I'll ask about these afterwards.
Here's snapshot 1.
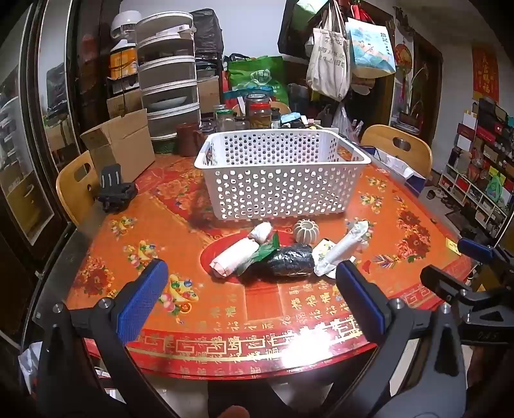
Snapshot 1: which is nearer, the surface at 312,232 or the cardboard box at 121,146 surface at 312,232
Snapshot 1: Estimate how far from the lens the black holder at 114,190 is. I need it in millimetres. 398
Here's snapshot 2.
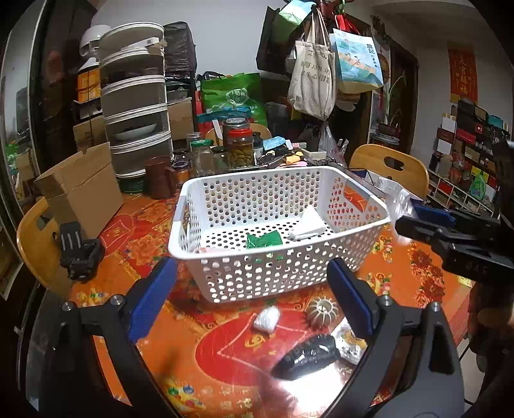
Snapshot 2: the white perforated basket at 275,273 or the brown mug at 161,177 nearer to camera white perforated basket
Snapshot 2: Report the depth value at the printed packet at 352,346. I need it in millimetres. 180
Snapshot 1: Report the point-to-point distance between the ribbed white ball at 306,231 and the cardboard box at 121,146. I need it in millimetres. 518
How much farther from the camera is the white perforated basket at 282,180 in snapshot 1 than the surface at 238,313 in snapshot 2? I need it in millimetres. 50
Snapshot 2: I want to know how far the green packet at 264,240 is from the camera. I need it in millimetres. 358
